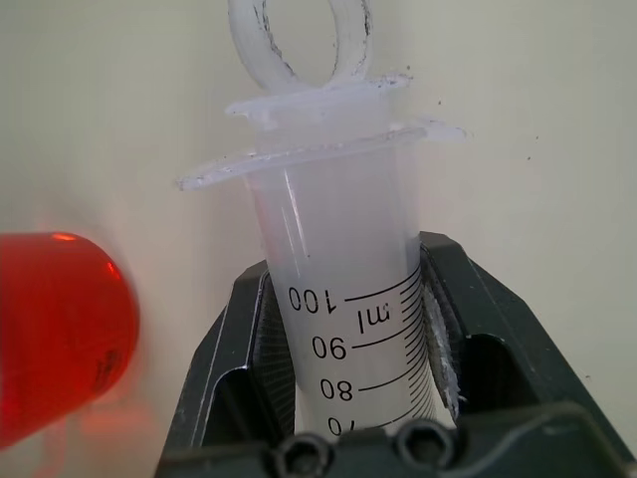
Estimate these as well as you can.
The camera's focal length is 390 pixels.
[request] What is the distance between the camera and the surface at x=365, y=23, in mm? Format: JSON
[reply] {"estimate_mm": 70}
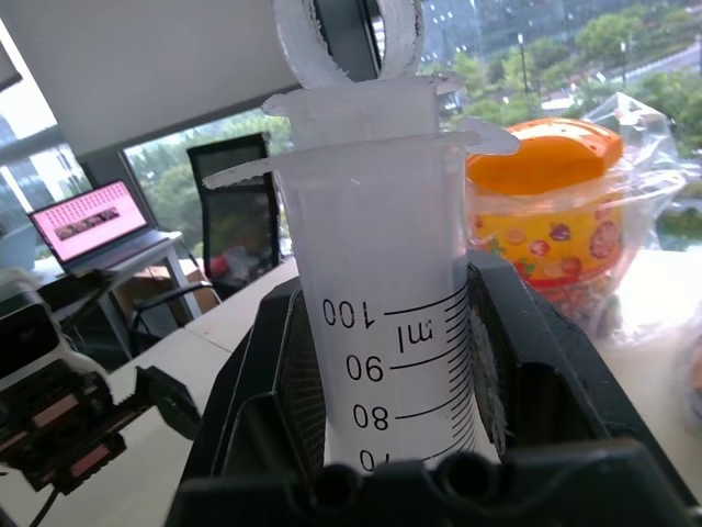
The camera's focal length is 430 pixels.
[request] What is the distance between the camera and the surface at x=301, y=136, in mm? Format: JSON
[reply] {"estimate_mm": 73}
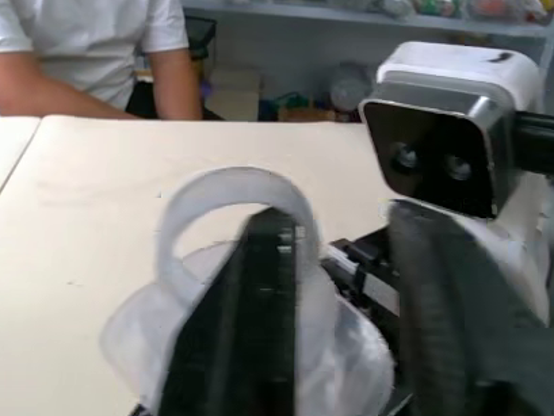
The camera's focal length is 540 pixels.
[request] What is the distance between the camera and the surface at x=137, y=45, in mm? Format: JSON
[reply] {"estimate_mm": 967}
